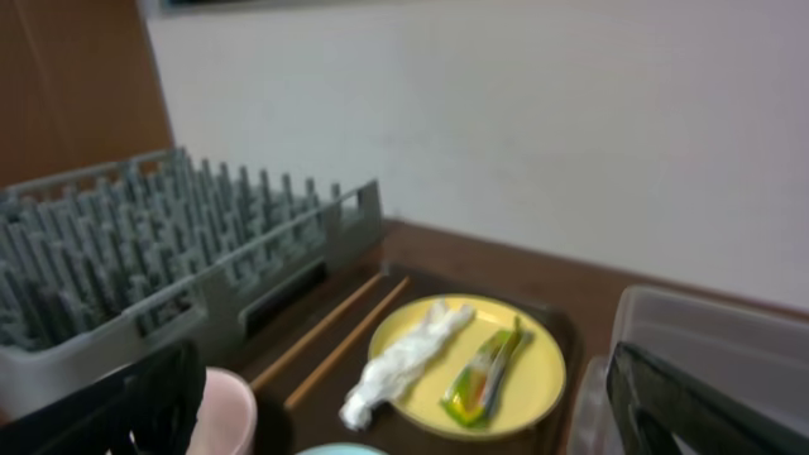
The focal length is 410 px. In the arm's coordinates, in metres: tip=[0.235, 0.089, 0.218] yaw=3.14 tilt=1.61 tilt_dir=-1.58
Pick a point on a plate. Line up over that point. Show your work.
Plate: pixel (532, 386)
Going straight down, the gripper lands: below the image
Gap right in the image ≈ 0.112 m
Gap up in the image ≈ 0.218 m
Image right, in the arm's axes = (cos(yaw), sin(yaw)) = (cos(3.14), sin(3.14)) = (-1.000, 0.002)
Image up, in the arm's axes = (-sin(yaw), cos(yaw)) = (-0.002, -1.000)
Move = gap right × image right + gap up × image up = 0.112 × (-1.000, 0.002) + 0.218 × (-0.002, -1.000) = (-0.112, -0.218) m
Goal = tip + move = (0.235, 0.089) + (-0.112, -0.218) = (0.123, -0.129) m
Length of the move = √((-0.112)² + (-0.218)²) = 0.245 m
Lined up to begin with (within 0.02 m)? 0.245 ≥ 0.02, so no
